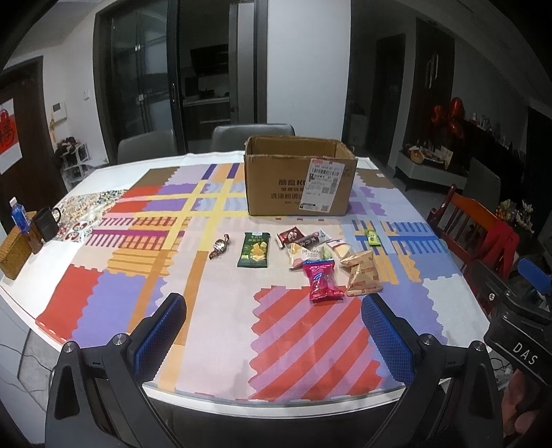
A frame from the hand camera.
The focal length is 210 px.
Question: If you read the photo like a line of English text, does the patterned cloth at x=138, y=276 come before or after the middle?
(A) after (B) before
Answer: B

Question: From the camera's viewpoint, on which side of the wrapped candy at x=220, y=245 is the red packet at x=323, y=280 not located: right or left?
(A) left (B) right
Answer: A

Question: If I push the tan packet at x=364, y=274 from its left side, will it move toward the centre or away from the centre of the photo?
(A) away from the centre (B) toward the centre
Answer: A

